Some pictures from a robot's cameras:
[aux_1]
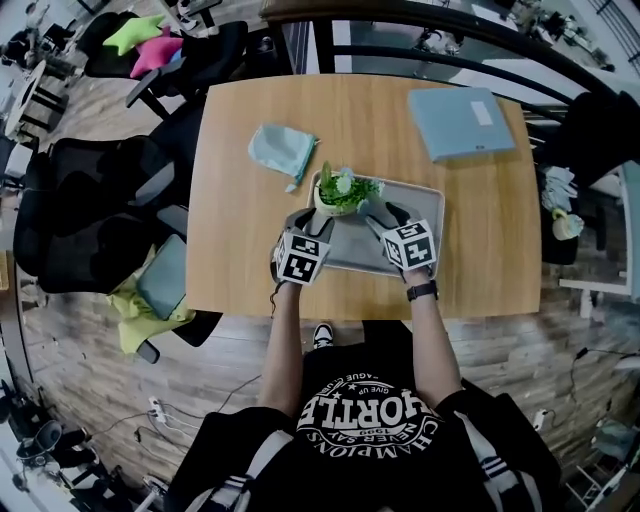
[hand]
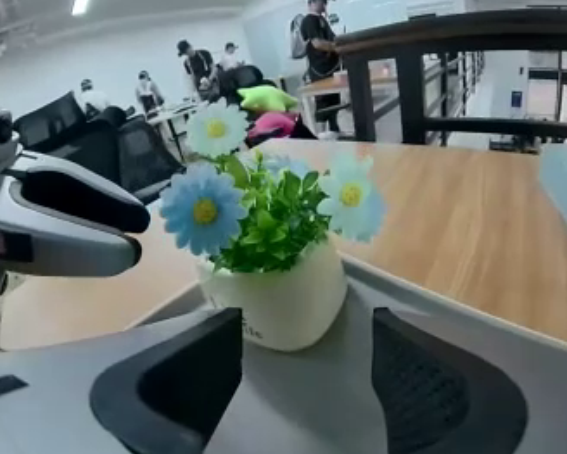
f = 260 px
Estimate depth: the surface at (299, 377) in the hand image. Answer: 8 inches
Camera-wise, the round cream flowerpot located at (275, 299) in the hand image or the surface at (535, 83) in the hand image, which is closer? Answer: The round cream flowerpot located at (275, 299) in the hand image
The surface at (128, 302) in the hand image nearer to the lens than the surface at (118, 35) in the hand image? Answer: Yes
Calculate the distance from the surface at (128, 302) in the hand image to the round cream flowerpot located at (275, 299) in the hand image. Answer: 10 inches
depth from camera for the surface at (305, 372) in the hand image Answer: 8 inches
